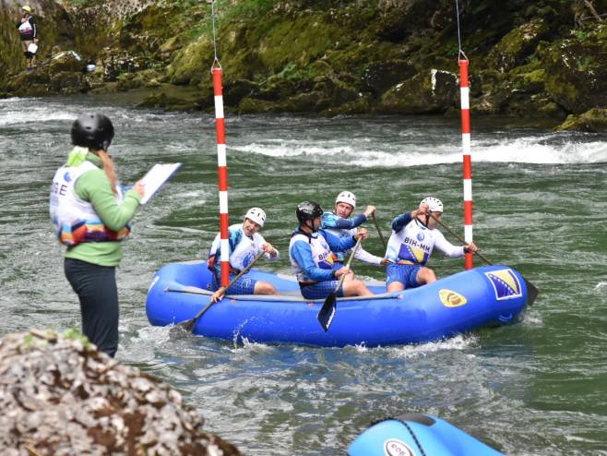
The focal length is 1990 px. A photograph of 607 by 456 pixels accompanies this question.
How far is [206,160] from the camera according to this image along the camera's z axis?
32.8 metres

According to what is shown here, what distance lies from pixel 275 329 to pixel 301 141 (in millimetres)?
21213

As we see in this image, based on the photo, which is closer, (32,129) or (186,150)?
(186,150)

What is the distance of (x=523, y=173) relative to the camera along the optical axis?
2797 cm

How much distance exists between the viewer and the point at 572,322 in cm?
1520

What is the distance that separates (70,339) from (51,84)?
2097 inches

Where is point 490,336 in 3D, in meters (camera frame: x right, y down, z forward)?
(1.35, 0.78, 14.38)

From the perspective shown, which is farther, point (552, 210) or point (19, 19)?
point (19, 19)

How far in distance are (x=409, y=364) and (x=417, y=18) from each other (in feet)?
106

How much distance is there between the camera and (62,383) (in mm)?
5422

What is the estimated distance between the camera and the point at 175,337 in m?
14.7

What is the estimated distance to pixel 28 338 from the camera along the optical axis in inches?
219

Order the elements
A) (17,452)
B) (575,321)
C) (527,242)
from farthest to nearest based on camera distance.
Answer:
(527,242) > (575,321) > (17,452)

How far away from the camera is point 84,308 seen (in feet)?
28.8

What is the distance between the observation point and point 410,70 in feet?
136

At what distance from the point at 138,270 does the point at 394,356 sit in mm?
6371

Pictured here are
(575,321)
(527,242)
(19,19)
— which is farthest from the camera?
(19,19)

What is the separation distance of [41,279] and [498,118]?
19.8 meters

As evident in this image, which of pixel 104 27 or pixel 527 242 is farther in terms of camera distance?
pixel 104 27

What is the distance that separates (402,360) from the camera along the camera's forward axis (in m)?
13.5

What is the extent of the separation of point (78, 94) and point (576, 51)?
25045 millimetres

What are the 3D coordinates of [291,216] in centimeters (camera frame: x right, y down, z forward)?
(-14, -14, 2373)

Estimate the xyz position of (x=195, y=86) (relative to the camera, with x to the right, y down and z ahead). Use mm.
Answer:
(-2894, -3780, 53219)
